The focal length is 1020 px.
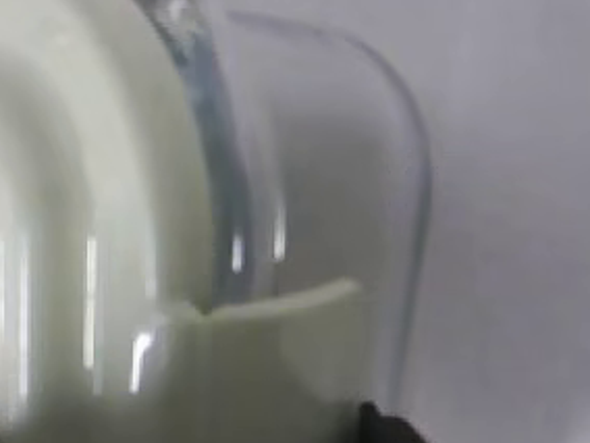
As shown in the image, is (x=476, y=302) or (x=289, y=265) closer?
(x=289, y=265)

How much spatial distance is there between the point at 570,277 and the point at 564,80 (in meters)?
0.025

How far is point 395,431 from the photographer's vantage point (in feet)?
0.364

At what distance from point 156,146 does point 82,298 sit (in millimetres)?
17

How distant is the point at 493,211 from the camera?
0.460 feet

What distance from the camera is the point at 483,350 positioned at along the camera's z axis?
14.4cm

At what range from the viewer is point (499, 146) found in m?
0.138

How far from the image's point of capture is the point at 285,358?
0.100 meters

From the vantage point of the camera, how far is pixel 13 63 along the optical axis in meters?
0.104

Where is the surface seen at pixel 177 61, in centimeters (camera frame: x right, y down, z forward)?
(-1.1, -1.5, 9.8)

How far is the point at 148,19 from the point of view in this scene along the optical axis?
0.327ft

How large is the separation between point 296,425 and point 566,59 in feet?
0.191

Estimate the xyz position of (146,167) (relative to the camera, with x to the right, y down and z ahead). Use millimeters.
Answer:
(-14, -5, 94)

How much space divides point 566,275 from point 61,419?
67 millimetres

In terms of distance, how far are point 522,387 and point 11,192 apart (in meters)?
0.076

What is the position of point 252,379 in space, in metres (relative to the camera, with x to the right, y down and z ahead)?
(-0.004, 0.015, 0.098)

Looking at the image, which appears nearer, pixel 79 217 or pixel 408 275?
pixel 79 217

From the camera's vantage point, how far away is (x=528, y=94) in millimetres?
134

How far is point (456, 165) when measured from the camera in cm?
14.3

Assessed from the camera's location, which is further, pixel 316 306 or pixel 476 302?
pixel 476 302

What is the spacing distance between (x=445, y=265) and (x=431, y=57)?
0.029m
